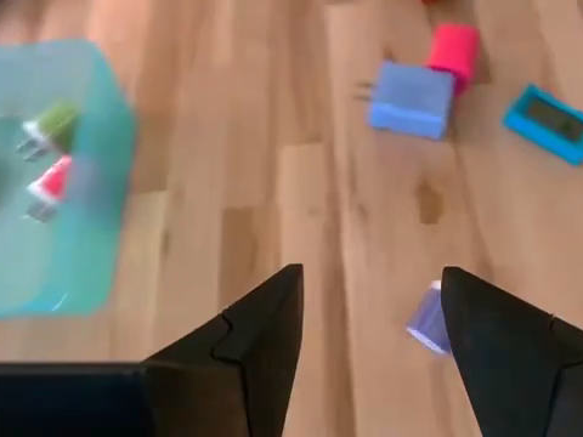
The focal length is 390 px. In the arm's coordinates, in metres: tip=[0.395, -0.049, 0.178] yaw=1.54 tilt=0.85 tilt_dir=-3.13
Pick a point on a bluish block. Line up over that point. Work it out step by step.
Bluish block: pixel (411, 98)
Where the gripper would land: (366, 370)
Gap right in the picture ≈ 0.039 m
Gap up in the picture ≈ 0.177 m
Picture right, in the arm's axes = (cos(yaw), sin(yaw)) = (cos(1.54), sin(1.54)) = (0.031, 1.000)
Picture up, in the arm's axes = (-sin(yaw), cos(yaw)) = (-1.000, 0.031)
Move = gap right × picture right + gap up × picture up = 0.039 × (0.031, 1.000) + 0.177 × (-1.000, 0.031) = (-0.176, 0.044) m
Goal = tip + move = (0.395, -0.049) + (-0.176, 0.044) = (0.219, -0.005) m
Length of the move = √((-0.176)² + 0.044²) = 0.181 m
Lined up already (within 0.02 m)? 0.181 ≥ 0.02, so no
